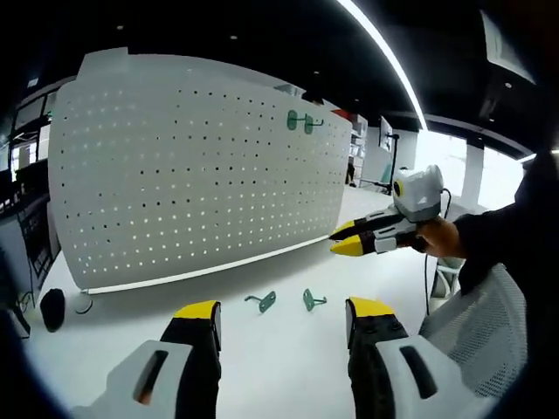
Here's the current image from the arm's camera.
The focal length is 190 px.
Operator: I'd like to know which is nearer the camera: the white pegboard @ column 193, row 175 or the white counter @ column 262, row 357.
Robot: white counter
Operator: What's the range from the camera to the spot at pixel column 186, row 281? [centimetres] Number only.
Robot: 30.4
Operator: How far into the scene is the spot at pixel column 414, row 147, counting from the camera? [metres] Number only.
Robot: 4.005
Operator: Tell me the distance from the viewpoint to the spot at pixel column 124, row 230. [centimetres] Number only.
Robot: 21.7
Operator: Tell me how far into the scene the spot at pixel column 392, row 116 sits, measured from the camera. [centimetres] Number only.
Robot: 398.8
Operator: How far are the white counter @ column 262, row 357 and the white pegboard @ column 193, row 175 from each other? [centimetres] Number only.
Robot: 28.7
